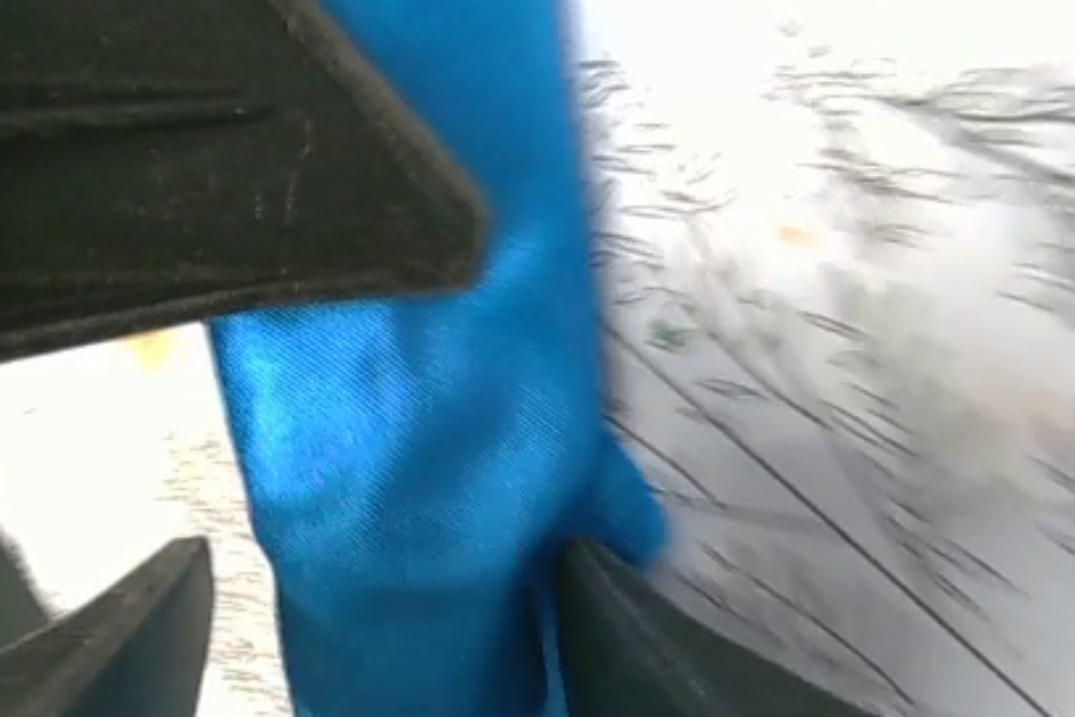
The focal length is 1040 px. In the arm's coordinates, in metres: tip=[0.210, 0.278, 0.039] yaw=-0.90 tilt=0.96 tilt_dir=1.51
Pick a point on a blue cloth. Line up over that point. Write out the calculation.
Blue cloth: pixel (422, 441)
Where the gripper would land: (381, 561)
Error right in the picture ~ 0.011 m
Error up in the picture ~ 0.022 m
Picture right, in the arm's axes = (cos(yaw), sin(yaw)) = (cos(-0.90), sin(-0.90)) = (0.622, -0.783)
Picture up, in the arm's axes = (-sin(yaw), cos(yaw)) = (0.783, 0.622)
Move = error right * picture right + error up * picture up = 0.011 * (0.622, -0.783) + 0.022 * (0.783, 0.622) = (0.024, 0.005) m
New position = tip + move = (0.210, 0.278) + (0.024, 0.005) = (0.234, 0.283) m
Distance to move = sqrt(0.024**2 + 0.005**2) = 0.025 m
Already lined up (within 0.02 m)? 0.025 >= 0.02, so no
